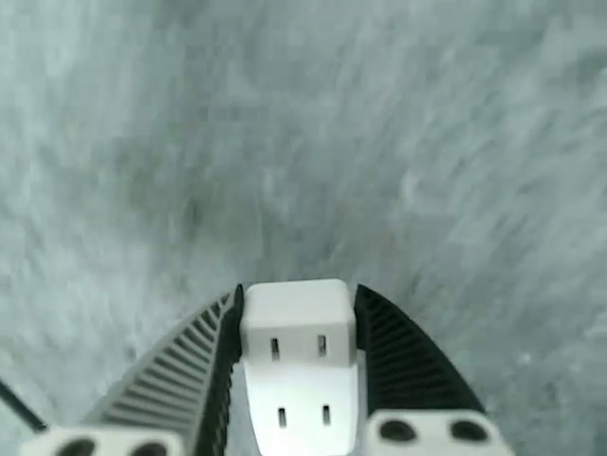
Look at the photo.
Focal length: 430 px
Query: Which is further into the scene, the point at column 103, row 154 or the white outlet socket seen at column 299, row 356?
Result: the point at column 103, row 154
Query: how far away is the point at column 220, row 187 from the camera in this shot
(Unit: centimetres)
Result: approximately 14.9 cm
Query: Which of these two is further from the camera: the point at column 318, row 403, the point at column 256, row 74?
Result: the point at column 256, row 74
Query: How far is the point at column 564, row 66 from where the picture was taken? (Unit: centimetres)
Result: approximately 12.0 cm
Query: How far from the camera would you say the point at column 300, row 369 is? (Unit: centimetres)
Result: approximately 11.4 cm
